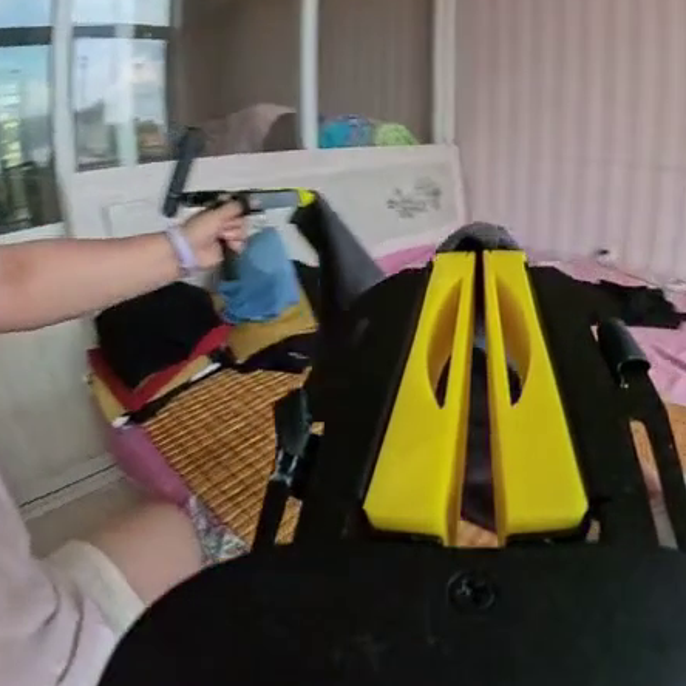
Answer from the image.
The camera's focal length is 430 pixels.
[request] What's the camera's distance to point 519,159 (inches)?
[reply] 79.9 in
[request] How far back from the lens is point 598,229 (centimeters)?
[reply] 186.3 cm
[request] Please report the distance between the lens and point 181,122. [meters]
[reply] 1.439 m
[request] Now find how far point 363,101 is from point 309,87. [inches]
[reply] 16.4 in
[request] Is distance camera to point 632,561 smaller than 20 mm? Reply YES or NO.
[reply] NO
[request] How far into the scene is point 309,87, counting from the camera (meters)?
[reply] 1.625 m
